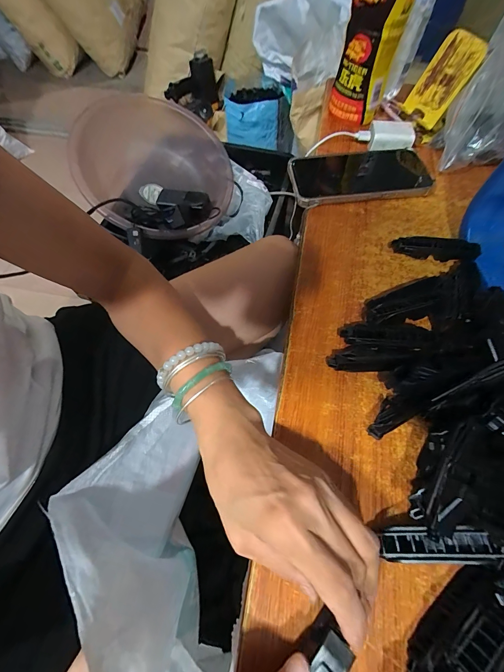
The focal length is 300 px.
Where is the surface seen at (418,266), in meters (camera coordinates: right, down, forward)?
(0.179, -0.074, 0.319)

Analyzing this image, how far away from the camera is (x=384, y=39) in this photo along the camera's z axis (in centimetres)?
34.2

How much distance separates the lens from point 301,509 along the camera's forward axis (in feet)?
0.526

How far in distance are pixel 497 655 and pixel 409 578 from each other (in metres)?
0.049

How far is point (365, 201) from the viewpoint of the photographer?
0.359 meters

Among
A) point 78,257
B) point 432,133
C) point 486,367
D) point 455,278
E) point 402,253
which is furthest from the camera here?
point 432,133

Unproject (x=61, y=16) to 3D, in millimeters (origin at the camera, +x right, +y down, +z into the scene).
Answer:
(-1000, -1674, 1566)

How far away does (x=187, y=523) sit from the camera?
539mm

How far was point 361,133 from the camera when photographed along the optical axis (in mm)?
395

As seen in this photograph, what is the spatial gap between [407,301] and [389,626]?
240 mm

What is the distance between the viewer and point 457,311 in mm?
273

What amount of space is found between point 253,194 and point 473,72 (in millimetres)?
494

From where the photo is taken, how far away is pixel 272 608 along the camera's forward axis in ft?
0.630

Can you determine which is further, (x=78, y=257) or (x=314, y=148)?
(x=314, y=148)

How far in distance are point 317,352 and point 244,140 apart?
88.7 centimetres

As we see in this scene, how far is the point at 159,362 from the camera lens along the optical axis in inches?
10.48

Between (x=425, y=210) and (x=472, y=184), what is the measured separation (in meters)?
0.086

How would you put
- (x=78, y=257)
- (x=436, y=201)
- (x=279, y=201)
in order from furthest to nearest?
(x=279, y=201) > (x=436, y=201) > (x=78, y=257)

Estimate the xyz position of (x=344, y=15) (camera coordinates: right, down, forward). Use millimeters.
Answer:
(208, -724, 673)

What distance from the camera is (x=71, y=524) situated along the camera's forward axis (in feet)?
0.891

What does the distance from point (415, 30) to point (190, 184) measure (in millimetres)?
570

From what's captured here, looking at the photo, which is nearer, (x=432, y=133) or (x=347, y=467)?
(x=347, y=467)

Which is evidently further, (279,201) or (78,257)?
(279,201)
